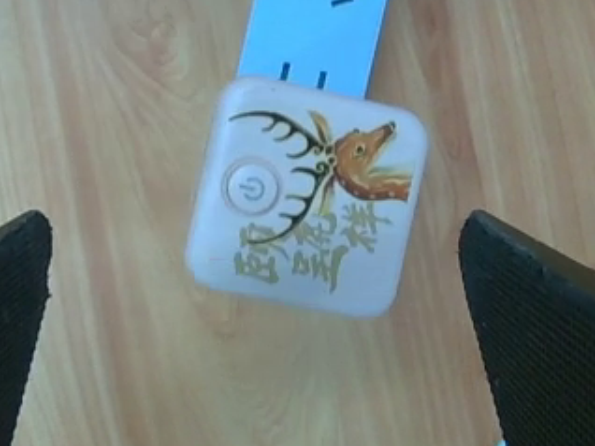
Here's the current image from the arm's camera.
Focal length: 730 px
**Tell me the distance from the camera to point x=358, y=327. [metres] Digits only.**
0.282

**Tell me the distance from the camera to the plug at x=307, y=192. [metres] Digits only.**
0.184

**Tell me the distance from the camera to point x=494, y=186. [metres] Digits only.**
0.282

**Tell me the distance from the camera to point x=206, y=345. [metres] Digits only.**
0.274

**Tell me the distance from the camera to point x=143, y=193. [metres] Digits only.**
0.263

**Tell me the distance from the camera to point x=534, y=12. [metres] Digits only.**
0.274

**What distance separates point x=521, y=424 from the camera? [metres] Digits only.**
0.121

